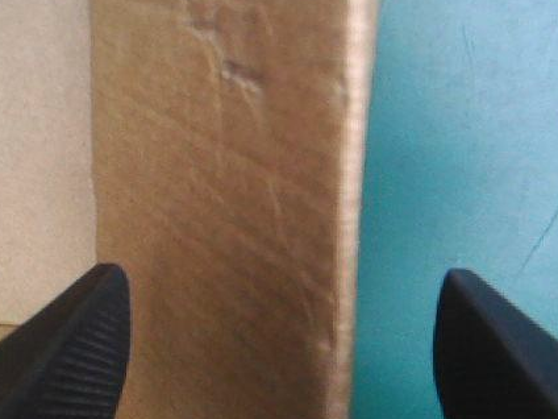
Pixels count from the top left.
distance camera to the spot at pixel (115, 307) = 113 millimeters
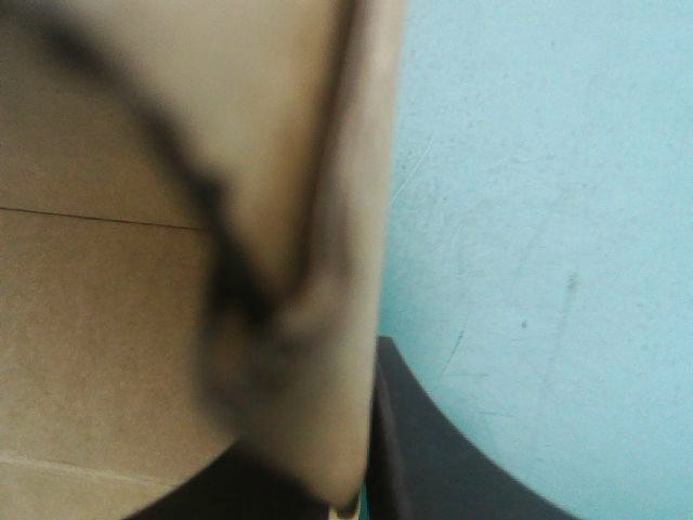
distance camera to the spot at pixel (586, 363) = 310 millimeters
